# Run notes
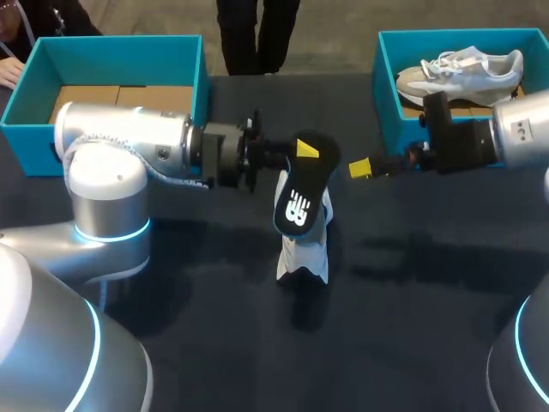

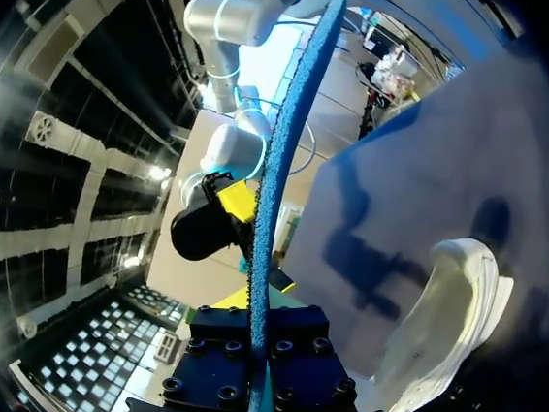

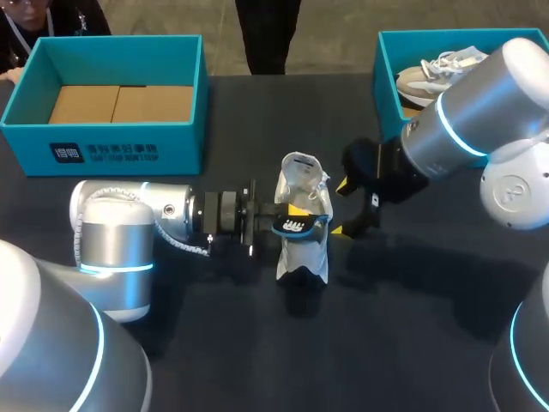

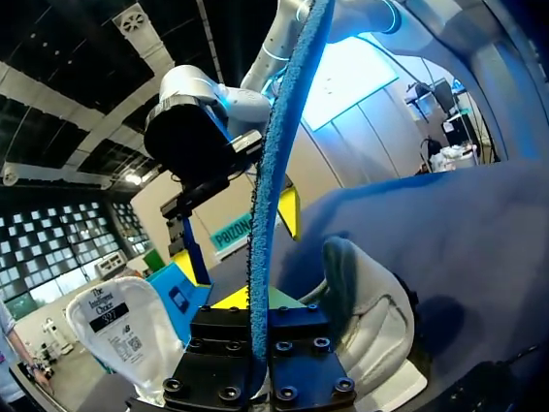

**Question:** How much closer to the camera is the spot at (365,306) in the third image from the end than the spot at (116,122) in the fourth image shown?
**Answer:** 368.0cm.

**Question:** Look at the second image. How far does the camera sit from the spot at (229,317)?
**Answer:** Approximately 7.4cm.

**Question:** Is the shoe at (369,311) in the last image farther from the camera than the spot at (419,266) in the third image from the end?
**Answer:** No.

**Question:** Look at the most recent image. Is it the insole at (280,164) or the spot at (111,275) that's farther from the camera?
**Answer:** The spot at (111,275).

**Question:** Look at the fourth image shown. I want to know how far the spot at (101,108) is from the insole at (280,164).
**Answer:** Approximately 582.3cm.

